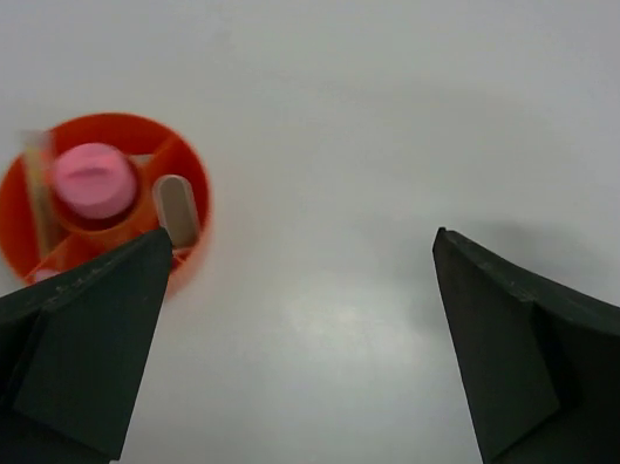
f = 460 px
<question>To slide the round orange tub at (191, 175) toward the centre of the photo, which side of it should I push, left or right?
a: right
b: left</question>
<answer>b</answer>
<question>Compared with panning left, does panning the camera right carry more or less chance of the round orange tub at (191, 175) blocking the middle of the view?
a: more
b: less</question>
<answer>b</answer>
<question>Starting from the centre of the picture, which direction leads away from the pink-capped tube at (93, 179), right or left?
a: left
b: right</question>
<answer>b</answer>
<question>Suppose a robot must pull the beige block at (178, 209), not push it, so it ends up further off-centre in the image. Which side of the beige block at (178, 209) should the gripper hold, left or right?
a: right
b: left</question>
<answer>b</answer>
